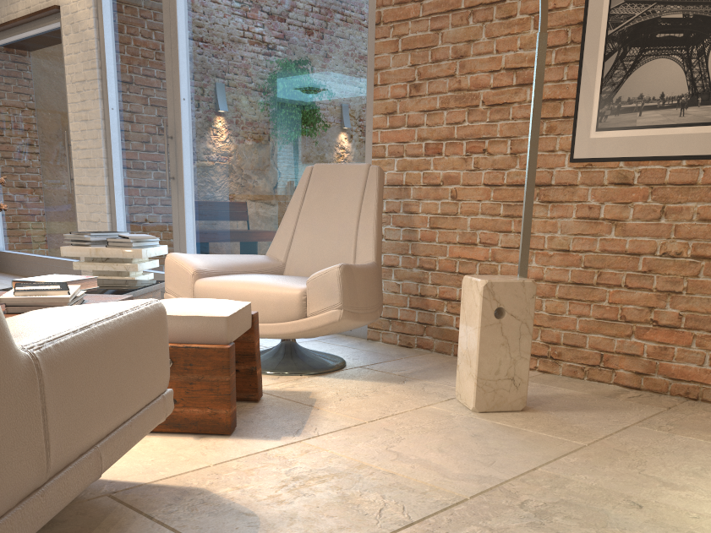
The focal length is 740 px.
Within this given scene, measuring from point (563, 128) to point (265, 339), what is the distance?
199 centimetres

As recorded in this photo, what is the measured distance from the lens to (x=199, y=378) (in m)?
2.46

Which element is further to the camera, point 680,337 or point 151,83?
point 151,83

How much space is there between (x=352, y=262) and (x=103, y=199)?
3.38 metres

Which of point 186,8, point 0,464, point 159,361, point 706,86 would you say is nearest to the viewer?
point 0,464

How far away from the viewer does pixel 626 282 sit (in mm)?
3329

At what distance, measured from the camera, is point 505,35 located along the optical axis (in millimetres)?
3750

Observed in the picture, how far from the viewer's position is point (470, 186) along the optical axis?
3898 millimetres

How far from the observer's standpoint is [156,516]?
1783 millimetres

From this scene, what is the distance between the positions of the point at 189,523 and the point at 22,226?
686cm

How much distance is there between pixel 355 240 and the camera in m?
3.88

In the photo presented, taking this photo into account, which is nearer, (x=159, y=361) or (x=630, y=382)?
(x=159, y=361)

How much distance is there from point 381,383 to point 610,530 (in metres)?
1.64

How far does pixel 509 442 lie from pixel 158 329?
1257 millimetres

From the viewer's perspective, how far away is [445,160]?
4.00 m

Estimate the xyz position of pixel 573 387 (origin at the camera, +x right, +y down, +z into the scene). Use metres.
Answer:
(1.00, 0.54, 3.32)

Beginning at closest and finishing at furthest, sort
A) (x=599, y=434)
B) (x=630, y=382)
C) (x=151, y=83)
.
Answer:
1. (x=599, y=434)
2. (x=630, y=382)
3. (x=151, y=83)

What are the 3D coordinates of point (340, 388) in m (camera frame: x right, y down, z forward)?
(-0.07, 0.53, 3.21)

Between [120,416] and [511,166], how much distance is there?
2584mm

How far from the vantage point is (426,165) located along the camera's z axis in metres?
4.09

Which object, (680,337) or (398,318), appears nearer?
(680,337)

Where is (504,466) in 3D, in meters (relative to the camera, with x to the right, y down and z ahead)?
(0.46, 0.61, 2.22)

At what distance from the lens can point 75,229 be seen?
7.05 meters
